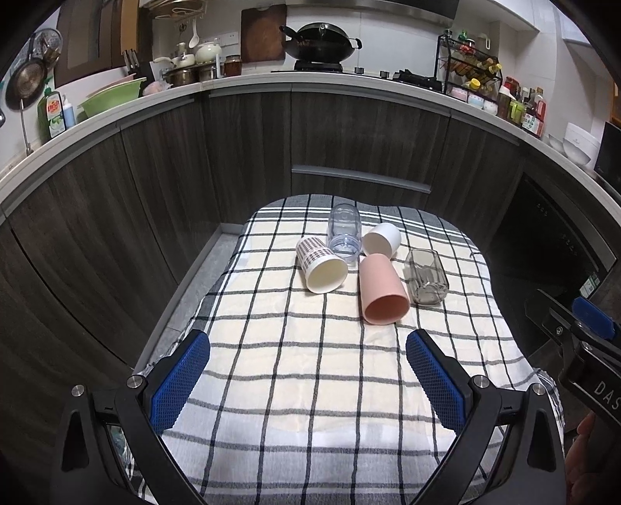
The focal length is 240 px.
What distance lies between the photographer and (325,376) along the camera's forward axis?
30.6 cm

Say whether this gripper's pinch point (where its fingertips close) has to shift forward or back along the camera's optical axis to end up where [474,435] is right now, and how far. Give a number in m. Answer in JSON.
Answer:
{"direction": "back", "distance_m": 0.089}

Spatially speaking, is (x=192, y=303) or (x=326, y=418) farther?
(x=192, y=303)

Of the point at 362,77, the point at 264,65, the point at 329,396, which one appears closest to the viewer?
the point at 329,396

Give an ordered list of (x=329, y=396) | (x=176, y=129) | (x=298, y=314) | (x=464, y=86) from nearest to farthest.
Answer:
1. (x=329, y=396)
2. (x=298, y=314)
3. (x=176, y=129)
4. (x=464, y=86)

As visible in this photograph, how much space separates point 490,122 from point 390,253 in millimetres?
760

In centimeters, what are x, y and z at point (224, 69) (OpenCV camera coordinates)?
(-46.7, -108.4, 94.2)

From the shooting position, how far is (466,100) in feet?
2.49

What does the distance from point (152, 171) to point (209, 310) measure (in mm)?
574

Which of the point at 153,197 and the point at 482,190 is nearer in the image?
the point at 153,197

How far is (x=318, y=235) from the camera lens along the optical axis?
0.53m

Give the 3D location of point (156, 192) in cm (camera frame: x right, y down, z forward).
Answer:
(-51.9, -24.3, 67.4)

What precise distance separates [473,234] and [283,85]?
1.07 meters

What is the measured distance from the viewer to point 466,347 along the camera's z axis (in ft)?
1.08

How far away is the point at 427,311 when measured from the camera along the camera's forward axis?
389 mm

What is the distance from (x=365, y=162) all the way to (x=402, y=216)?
38.7 centimetres

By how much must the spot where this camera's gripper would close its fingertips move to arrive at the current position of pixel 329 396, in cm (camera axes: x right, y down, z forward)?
(2.9, 14.3, 15.4)

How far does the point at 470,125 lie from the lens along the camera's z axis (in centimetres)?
63.6

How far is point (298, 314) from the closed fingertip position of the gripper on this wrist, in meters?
0.25

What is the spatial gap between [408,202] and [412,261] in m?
0.58

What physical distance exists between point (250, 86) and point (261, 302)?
0.81m

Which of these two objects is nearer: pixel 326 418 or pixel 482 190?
pixel 326 418

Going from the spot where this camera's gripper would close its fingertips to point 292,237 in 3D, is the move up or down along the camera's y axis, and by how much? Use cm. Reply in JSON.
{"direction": "up", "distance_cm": 9.1}

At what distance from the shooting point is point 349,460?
221 millimetres

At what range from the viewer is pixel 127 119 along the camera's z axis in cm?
43.3

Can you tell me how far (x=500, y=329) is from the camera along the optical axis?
34.7cm

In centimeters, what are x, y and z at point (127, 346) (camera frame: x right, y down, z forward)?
(-60.6, 27.7, 59.3)
